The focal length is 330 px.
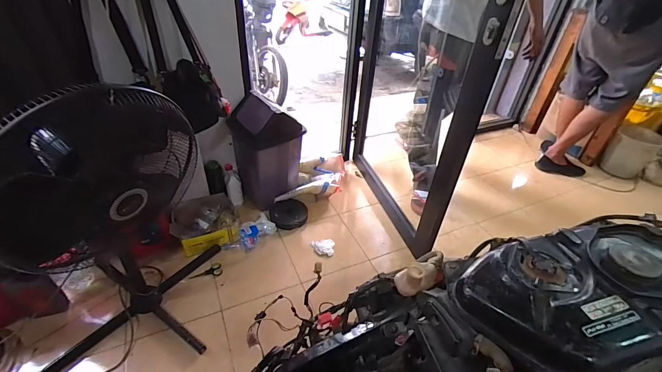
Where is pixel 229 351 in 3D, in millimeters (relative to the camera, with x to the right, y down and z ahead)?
(-338, 550, 1095)

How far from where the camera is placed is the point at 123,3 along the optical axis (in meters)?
0.960

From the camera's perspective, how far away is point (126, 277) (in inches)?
47.05

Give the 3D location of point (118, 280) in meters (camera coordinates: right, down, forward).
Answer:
(-0.776, 0.345, 1.209)

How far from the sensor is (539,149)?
7.473 feet

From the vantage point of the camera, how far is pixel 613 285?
410mm

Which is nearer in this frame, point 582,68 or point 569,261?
point 569,261

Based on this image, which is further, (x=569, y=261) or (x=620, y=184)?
(x=620, y=184)

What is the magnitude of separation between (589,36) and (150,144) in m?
2.260

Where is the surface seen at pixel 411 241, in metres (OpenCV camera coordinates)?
(0.357, 0.246, 1.460)

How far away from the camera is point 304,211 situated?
1.620m

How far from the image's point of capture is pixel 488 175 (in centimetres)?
205.5

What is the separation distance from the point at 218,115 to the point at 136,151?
41.3 centimetres

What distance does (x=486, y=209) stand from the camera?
1.730 meters

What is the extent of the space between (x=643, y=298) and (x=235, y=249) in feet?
4.344

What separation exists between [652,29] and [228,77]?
205.1 cm

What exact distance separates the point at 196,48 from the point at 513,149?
6.906ft

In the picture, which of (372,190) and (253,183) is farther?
(372,190)

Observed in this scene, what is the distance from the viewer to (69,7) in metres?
0.924

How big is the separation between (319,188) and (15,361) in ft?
4.148

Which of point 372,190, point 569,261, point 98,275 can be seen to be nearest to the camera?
point 569,261

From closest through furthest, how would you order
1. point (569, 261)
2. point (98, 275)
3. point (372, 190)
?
point (569, 261), point (98, 275), point (372, 190)

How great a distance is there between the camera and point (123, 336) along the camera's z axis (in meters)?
1.149
